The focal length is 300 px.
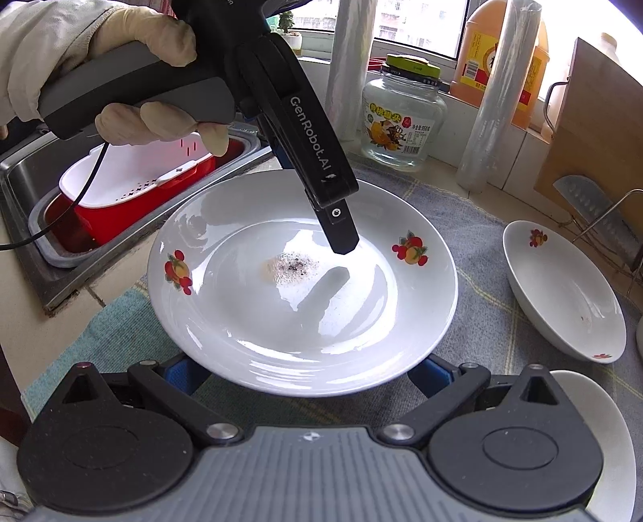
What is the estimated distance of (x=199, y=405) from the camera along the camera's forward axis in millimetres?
66

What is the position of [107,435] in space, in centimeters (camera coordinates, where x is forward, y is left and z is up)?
(4.6, 4.3, -3.4)

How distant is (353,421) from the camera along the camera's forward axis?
0.484 feet

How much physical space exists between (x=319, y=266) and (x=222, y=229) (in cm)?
6.8

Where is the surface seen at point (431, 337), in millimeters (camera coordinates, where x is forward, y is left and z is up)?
(120, -52, -27)

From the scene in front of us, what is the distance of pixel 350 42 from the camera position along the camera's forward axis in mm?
316

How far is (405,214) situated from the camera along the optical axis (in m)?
0.186

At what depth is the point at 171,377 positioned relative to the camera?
9.4 centimetres

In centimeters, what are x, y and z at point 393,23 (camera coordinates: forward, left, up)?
(42.7, -16.7, 50.7)

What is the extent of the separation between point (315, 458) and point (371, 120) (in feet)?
1.273

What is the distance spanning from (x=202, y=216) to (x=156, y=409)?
13.6cm

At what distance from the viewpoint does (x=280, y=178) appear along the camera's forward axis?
203mm

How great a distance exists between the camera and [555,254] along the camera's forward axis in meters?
0.264

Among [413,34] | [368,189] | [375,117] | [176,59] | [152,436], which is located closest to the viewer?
[152,436]

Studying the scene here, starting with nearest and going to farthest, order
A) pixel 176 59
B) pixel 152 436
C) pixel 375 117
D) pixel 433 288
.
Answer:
pixel 152 436
pixel 176 59
pixel 433 288
pixel 375 117

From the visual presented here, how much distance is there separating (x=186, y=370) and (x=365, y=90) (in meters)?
0.390

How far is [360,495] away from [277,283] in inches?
5.48

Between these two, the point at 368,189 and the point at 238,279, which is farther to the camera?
the point at 368,189

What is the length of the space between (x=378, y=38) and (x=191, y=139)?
16.73 inches

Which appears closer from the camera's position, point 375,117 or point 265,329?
point 265,329

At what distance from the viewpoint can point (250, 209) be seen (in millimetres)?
201

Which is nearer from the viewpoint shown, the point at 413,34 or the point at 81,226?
the point at 81,226

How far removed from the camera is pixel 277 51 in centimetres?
9.8
